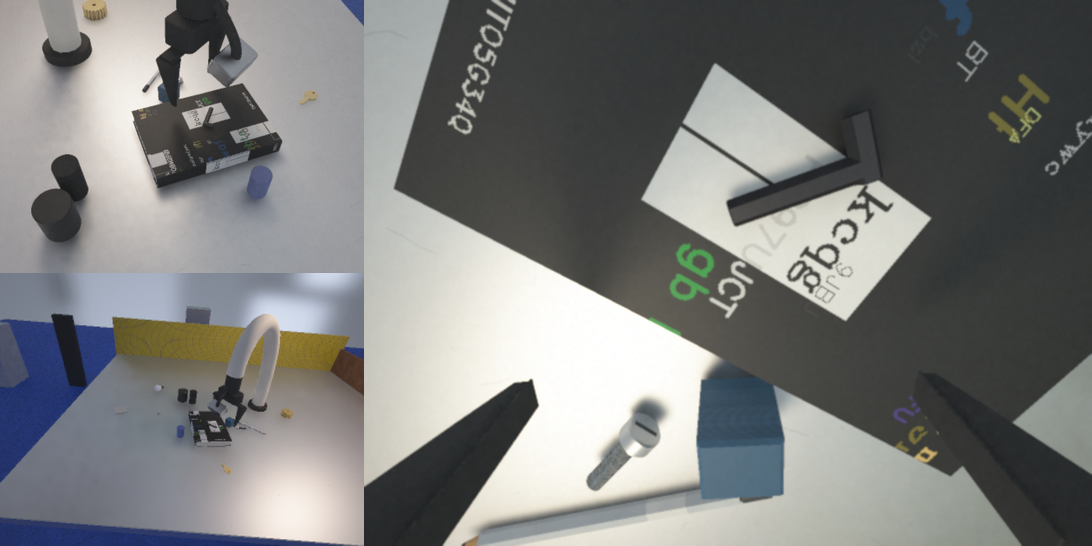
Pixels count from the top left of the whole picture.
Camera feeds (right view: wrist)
Weighing the bolt at (x=633, y=442) against the hex key at (x=818, y=177) for camera distance, the nearer is the hex key.
The depth at the pencil at (x=603, y=519) is sixteen centimetres.
Straight-line distance, the hex key at (x=818, y=177) to the pencil at (x=603, y=519): seventeen centimetres.
From where the picture was taken, the book at (x=758, y=102) is about eight centimetres away.
The block at (x=740, y=439) has a depth from the camera of eleven centimetres.
The distance between the lens and pixel (x=1073, y=188) is nine centimetres.
